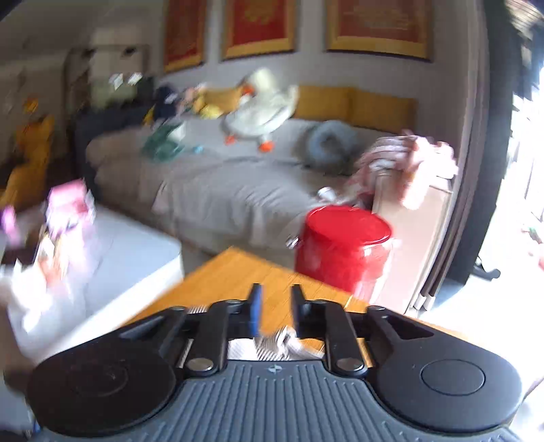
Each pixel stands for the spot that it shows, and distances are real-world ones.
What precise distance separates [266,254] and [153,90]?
2.334 meters

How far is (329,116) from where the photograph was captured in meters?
1.449

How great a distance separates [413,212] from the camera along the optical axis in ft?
2.312

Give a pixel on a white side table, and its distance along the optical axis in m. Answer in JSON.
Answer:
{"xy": [112, 258], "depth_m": 0.671}

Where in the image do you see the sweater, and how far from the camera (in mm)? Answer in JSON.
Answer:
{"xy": [279, 343], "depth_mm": 286}

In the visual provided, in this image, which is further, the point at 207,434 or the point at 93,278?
the point at 93,278

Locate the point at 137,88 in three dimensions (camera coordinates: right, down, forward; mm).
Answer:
(-1551, -1612, 2230)

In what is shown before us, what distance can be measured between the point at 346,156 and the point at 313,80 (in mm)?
657

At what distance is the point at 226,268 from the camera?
1.569 ft

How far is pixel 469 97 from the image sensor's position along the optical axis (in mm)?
610

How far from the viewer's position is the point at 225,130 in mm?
1726

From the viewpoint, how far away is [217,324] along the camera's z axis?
75 millimetres

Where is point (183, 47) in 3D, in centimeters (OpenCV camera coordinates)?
(-90.0, -179.7, 189.4)

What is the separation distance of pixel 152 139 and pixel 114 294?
170.4cm

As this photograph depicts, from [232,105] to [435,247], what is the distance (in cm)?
168.4

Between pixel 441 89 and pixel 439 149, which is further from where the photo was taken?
pixel 441 89

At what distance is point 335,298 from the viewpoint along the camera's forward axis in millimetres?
412

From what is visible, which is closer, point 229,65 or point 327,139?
point 327,139

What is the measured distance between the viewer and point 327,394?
46 millimetres
